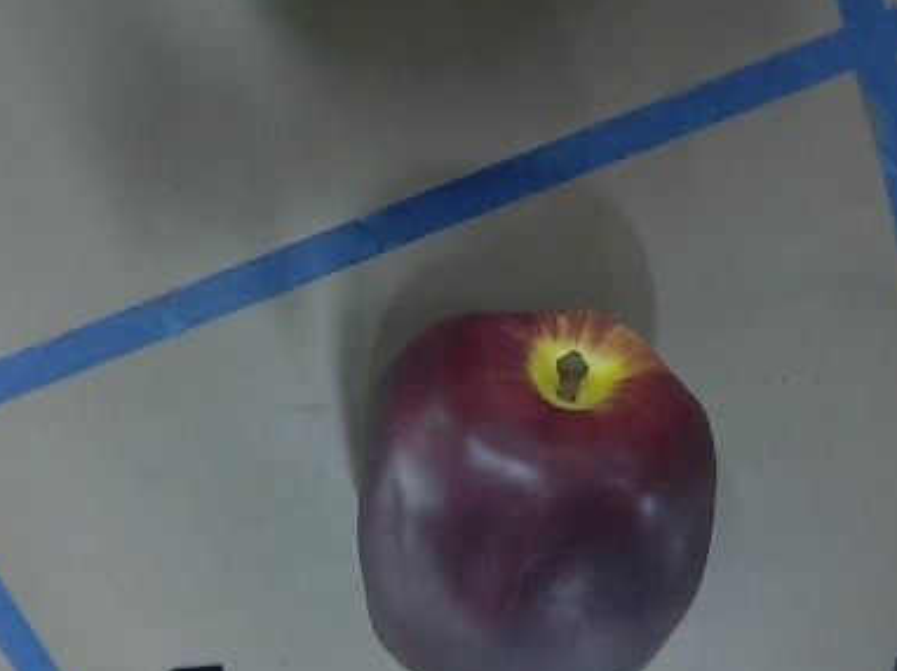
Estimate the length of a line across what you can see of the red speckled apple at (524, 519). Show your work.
Actual span ≈ 7.1 cm
Edges: (360, 519), (712, 519)
Span in pixels = 712 − 360 = 352 px
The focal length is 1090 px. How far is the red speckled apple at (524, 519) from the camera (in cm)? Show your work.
Depth = focal length × actual span ÷ span in pixels = 1090 × 7.1 ÷ 352 = 22.0 cm
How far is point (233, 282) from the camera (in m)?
0.241
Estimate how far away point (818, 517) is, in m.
0.280
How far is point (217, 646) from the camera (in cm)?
27.4
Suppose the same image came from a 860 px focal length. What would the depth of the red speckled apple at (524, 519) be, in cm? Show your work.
Depth = focal length × actual span ÷ span in pixels = 860 × 7.1 ÷ 352 = 17.3 cm
